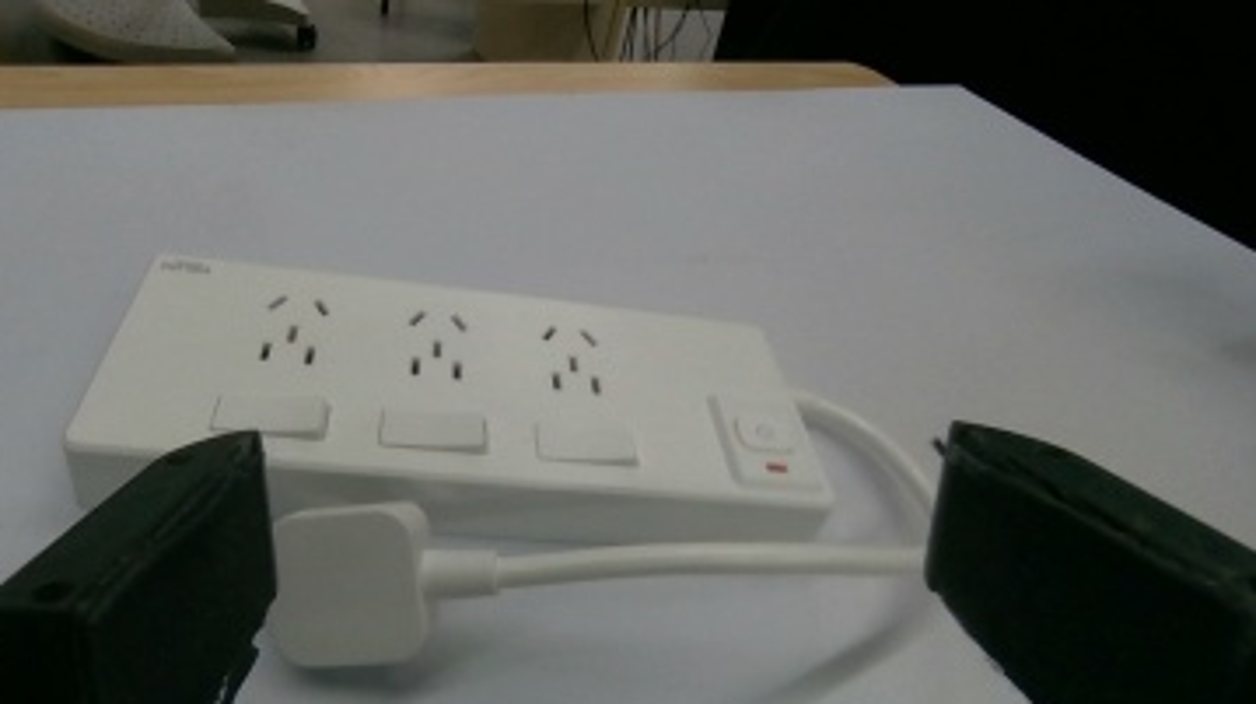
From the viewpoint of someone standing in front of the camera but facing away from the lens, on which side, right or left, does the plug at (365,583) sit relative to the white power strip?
left
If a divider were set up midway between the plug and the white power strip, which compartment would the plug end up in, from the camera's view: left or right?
left
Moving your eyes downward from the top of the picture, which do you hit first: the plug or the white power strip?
the white power strip
